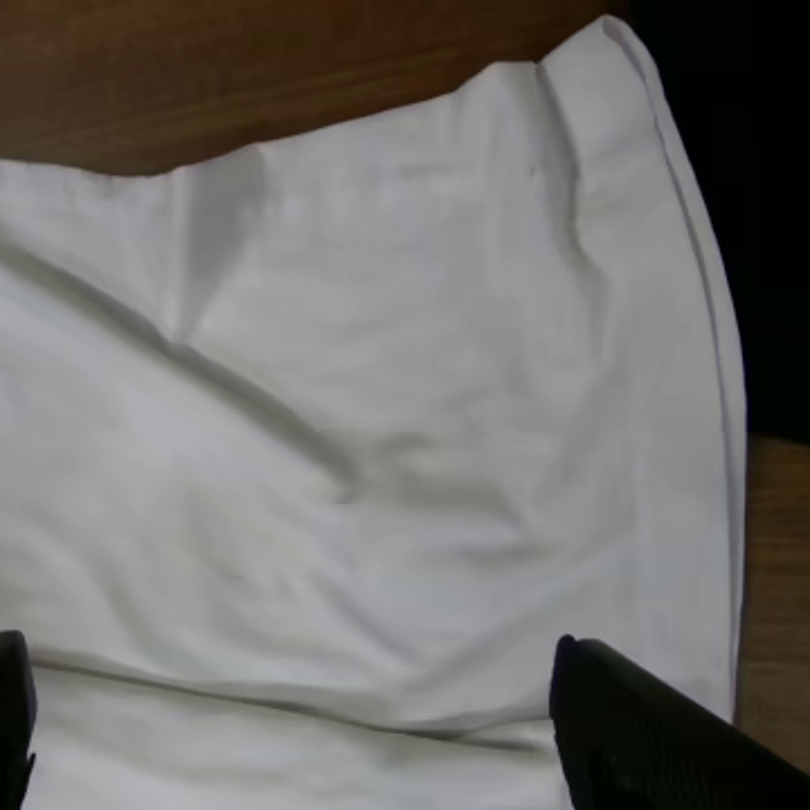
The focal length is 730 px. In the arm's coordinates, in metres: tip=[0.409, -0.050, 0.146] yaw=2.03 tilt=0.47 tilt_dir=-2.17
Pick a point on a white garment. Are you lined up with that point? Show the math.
White garment: pixel (266, 419)
Where the gripper would land: (421, 497)
Offset right in the image ≈ -0.055 m
Offset up in the image ≈ 0.026 m
Image right, in the arm's axes = (cos(yaw), sin(yaw)) = (cos(2.03), sin(2.03)) = (-0.443, 0.896)
Image up, in the arm's axes = (-sin(yaw), cos(yaw)) = (-0.896, -0.443)
Move = offset right × image right + offset up × image up = -0.055 × (-0.443, 0.896) + 0.026 × (-0.896, -0.443) = (0.001, -0.061) m
Target = tip + move = (0.409, -0.050) + (0.001, -0.061) = (0.410, -0.111) m
Distance to move = √(0.001² + (-0.061)²) = 0.061 m
Lined up (within 0.02 m)? 0.061 ≥ 0.02, so no
